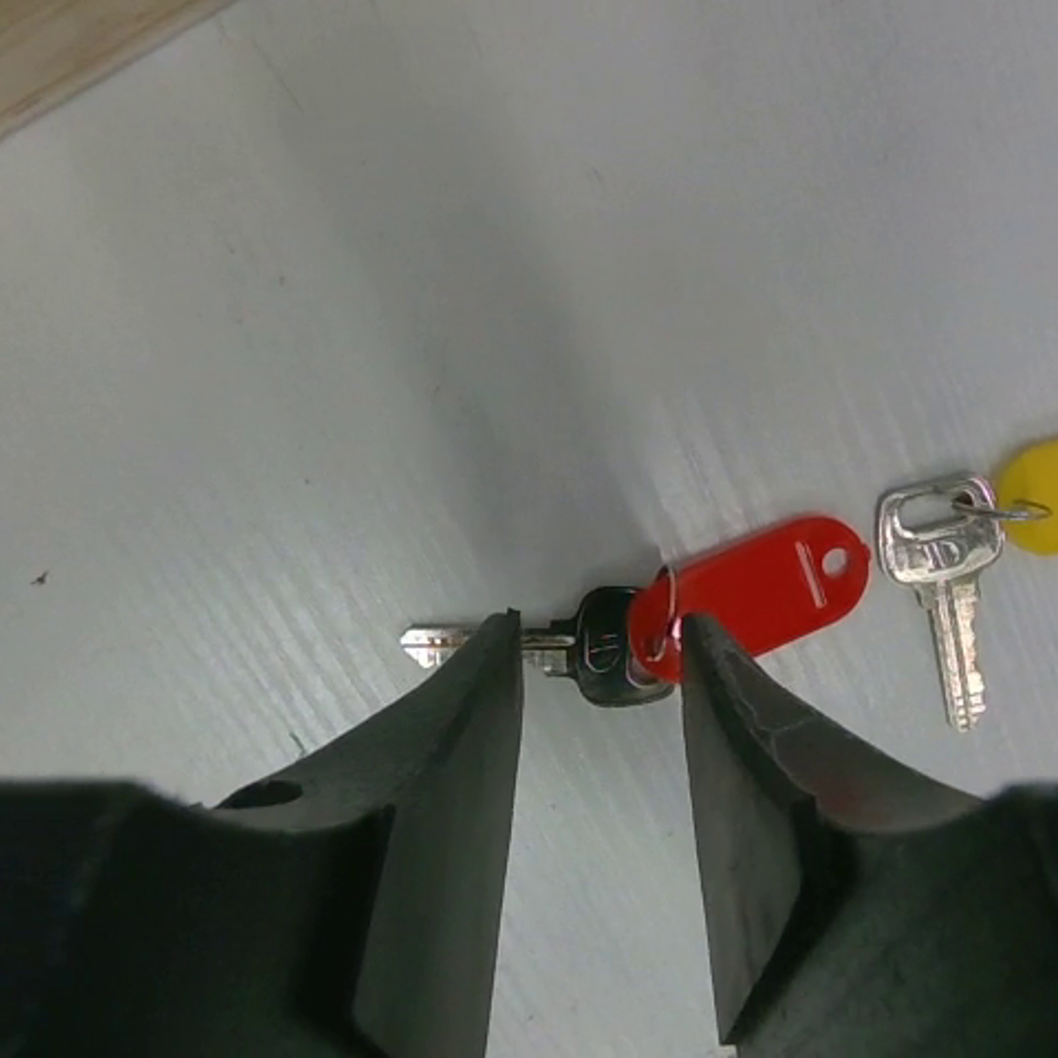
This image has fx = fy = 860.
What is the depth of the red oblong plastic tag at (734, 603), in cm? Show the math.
True size ≈ 4.9 cm
Endpoints: (633, 645), (867, 548)
Size in pixels = √((867 - 633)² + (645 - 548)²) = 253 px
Distance = focal length × true size / size in pixels = 860 × 4.9 / 253 = 16.7 cm
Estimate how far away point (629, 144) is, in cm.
15.2
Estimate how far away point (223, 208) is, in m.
0.148
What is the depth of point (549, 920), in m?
0.176
